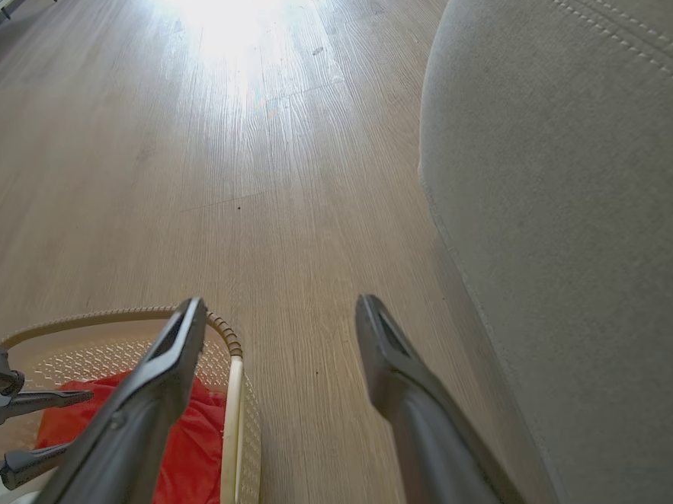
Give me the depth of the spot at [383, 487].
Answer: About 0.375 meters from the camera.
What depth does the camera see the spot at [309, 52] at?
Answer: Its depth is about 0.936 meters.
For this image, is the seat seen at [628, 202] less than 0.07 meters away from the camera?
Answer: No
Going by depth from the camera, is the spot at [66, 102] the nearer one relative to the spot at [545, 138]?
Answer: No
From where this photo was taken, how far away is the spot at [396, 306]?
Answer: Roughly 0.490 meters from the viewpoint.
